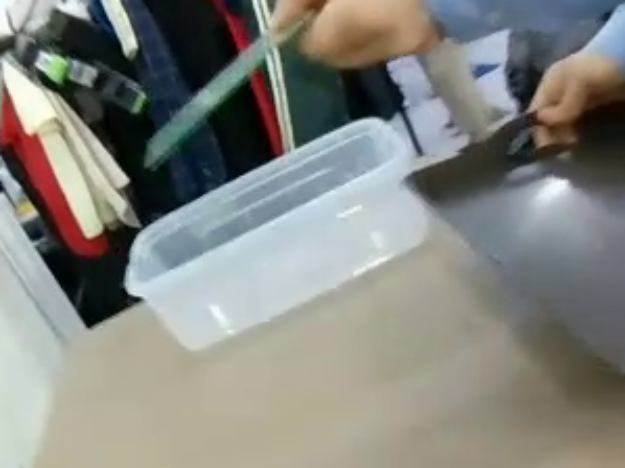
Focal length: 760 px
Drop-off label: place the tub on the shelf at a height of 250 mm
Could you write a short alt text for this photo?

An empty translucent plastic container sits on a tan table while hands work nearby, with clothes hanging behind.

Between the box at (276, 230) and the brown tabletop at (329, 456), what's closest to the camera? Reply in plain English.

The brown tabletop, I think.

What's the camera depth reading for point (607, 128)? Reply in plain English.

Roughly 0.7 m.

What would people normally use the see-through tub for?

Storing or carrying things

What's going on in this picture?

Someone's hands are busy above a light brown table that holds a clear plastic tub and a shiny dark item, in front of a row of hanging garments.

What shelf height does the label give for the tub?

250 mm

